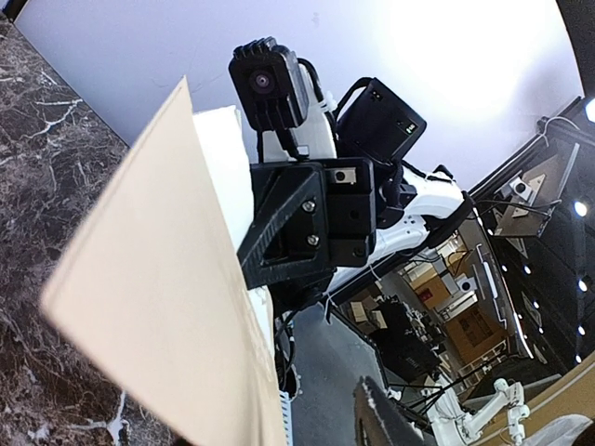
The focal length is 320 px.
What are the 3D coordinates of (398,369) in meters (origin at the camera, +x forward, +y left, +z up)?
(3.379, -1.293, -1.724)

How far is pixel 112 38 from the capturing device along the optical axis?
1.538ft

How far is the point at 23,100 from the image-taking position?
318 mm

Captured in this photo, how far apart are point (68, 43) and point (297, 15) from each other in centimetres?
45.6

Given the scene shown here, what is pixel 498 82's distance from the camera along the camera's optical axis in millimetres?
541

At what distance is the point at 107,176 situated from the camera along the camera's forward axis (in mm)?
408

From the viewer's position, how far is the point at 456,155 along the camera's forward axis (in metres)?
0.621

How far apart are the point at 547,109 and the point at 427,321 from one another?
3509mm

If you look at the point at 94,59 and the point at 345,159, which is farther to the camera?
the point at 94,59

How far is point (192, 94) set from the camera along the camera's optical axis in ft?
1.765

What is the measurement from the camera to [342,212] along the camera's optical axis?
20.6 cm

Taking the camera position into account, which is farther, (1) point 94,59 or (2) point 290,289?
(1) point 94,59

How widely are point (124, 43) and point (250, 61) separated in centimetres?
49.3

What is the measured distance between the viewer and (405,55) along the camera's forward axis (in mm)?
520

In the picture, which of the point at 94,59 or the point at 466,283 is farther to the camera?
the point at 466,283

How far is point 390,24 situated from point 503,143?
0.377 metres

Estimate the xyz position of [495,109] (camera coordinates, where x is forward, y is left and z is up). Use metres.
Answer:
(0.570, -0.452, 0.253)

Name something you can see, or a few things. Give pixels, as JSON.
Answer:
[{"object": "envelope", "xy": [139, 280]}]
